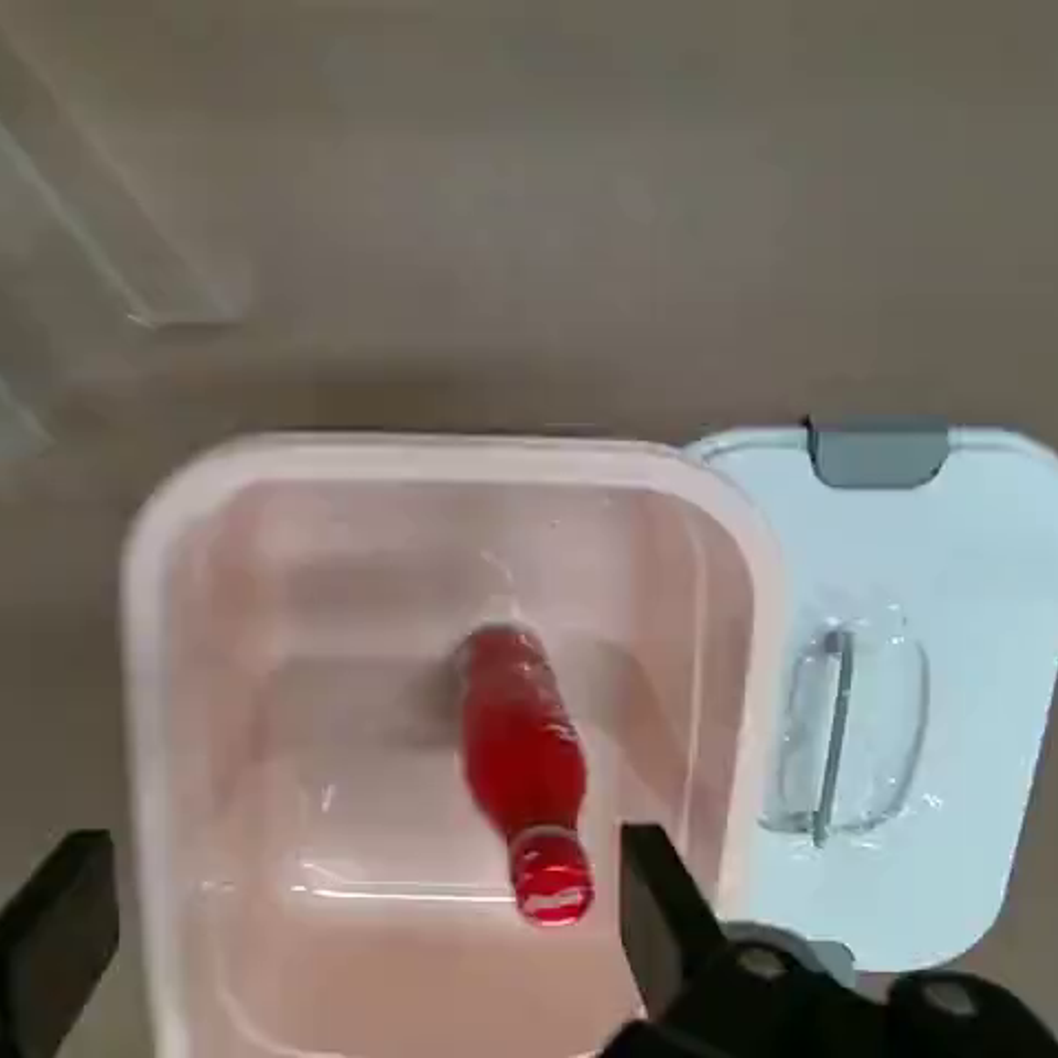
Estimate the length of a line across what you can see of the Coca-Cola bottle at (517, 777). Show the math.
Real span ≈ 4.9 cm
Endpoints: (470, 788), (586, 762)
Span in the image = sqrt((586 - 470)^2 + (788 - 762)^2) = 119 px
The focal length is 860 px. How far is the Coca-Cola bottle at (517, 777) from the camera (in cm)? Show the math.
Distance from the camera = focal length * real span / span in the image = 860 * 4.9 / 119 = 35.4 cm
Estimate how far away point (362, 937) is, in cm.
48.7
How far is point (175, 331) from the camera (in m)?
0.42
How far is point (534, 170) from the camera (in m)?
0.40
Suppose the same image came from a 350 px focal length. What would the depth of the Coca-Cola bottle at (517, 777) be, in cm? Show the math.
Distance from the camera = focal length * real span / span in the image = 350 * 4.9 / 119 = 14.4 cm
